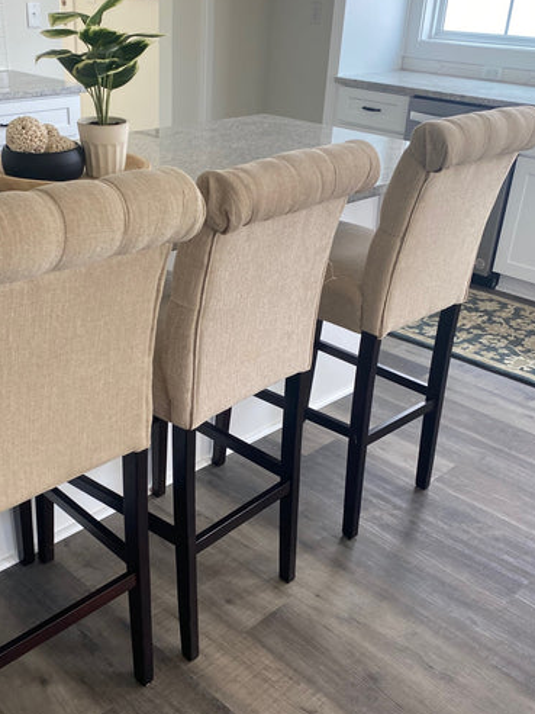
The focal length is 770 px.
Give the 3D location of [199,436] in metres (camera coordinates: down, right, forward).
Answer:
(0.25, -0.22, 2.41)

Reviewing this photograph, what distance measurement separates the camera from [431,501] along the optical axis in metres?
2.46

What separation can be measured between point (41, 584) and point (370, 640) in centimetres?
87

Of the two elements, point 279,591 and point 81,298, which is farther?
point 279,591

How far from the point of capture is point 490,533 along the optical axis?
7.66ft

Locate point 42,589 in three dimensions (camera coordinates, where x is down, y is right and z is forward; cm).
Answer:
(61, -59, 196)

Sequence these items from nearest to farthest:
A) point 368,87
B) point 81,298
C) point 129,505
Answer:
point 81,298
point 129,505
point 368,87

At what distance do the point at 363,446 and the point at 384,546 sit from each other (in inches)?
12.7

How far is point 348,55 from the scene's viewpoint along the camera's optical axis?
14.7 ft

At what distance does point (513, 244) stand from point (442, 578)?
2355mm

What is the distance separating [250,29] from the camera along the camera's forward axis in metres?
5.11

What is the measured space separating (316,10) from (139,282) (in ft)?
13.7

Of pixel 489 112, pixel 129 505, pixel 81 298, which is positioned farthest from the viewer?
pixel 489 112

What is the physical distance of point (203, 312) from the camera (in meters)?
1.45

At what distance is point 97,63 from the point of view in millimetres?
1532

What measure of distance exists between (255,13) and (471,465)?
3.62m

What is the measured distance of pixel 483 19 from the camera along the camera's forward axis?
14.9 ft

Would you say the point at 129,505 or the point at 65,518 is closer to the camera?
the point at 129,505

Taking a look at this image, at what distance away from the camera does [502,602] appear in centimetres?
206

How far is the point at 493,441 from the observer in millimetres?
2804

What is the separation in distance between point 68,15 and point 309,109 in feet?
12.2

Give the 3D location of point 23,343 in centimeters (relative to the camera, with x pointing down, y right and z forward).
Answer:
(-2, -36, 113)
